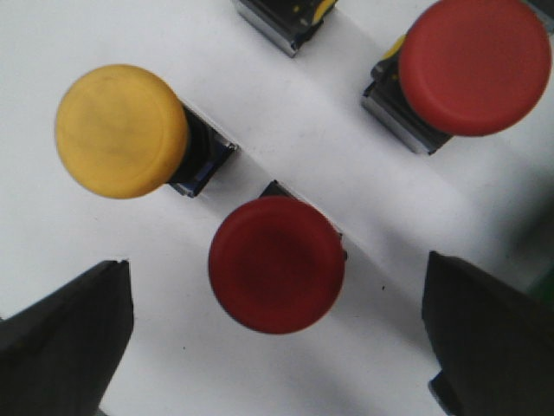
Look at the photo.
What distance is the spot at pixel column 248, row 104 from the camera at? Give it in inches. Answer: Approximately 7.5 in.
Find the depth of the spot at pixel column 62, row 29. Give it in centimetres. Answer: About 19.6 cm from the camera.
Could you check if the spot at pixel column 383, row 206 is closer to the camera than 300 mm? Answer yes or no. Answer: yes
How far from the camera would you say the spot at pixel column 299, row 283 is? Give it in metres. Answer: Approximately 0.116 m.
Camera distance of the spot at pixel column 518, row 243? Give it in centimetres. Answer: The camera is 18.3 cm from the spot at pixel column 518, row 243.
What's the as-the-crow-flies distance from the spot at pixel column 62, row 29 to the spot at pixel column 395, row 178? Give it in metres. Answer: Close to 0.165 m.
